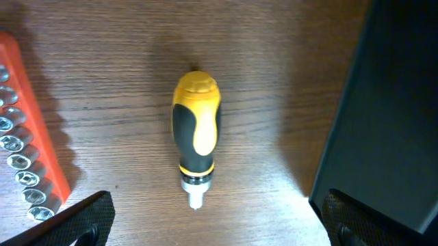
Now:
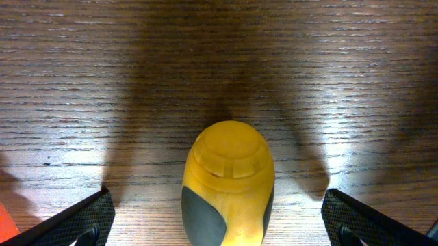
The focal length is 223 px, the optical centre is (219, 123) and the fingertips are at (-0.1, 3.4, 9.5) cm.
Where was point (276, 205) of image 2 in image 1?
[228, 134]
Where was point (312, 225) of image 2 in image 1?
[253, 149]
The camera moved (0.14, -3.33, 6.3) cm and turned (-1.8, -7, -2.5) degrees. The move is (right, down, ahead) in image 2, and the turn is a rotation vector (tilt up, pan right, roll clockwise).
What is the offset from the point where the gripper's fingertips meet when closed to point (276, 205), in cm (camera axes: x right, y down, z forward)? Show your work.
Match in image 1: (228, 134)
Lens distortion: small
With the camera's turn undone = (228, 134) rotated by (1.8, 7, 2.5) degrees = (255, 128)
Parallax in y = 128 - 205 = -77 px
Pixels from centre = 128 - 123 = 5 px
Depth = (focal length · move down - pixels from centre · move ahead) / parallax = (223 · (-3.33) - 5 · 6.3) / (-77) = (-742.59 - 31.5) / (-77) = -774.09 / (-77) = 10.1 cm
Right of the camera = (x - centre x) · depth / focal length = (276 - 219) · 10.1 / 223 = 2.6 cm
Down from the camera = (y - centre y) · depth / focal length = (205 - 123) · 10.1 / 223 = 3.7 cm
Offset = (right, down, depth) - fingertips = (2.6, 3.7, 10.1) - (-0.1, 3.4, 9.5) = (2.7, 0.3, 0.6) cm
Would closing now pinch that exact spot? maybe
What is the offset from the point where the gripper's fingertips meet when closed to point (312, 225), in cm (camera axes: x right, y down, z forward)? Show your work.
Match in image 1: (253, 149)
Lens distortion: small
With the camera's turn undone = (253, 149) rotated by (1.8, 7, 2.5) degrees = (280, 145)
Parallax in y = 145 - 225 = -80 px
Pixels from centre = 145 - 123 = 22 px
Depth = (focal length · move down - pixels from centre · move ahead) / parallax = (223 · (-3.33) - 22 · 6.3) / (-80) = (-742.59 - 138.6) / (-80) = -881.19 / (-80) = 11.0 cm
Right of the camera = (x - centre x) · depth / focal length = (312 - 219) · 11.0 / 223 = 4.6 cm
Down from the camera = (y - centre y) · depth / focal length = (225 - 123) · 11.0 / 223 = 5.0 cm
Offset = (right, down, depth) - fingertips = (4.6, 5.0, 11.0) - (-0.1, 3.4, 9.5) = (4.7, 1.6, 1.5) cm
Would closing now pinch that exact spot? no
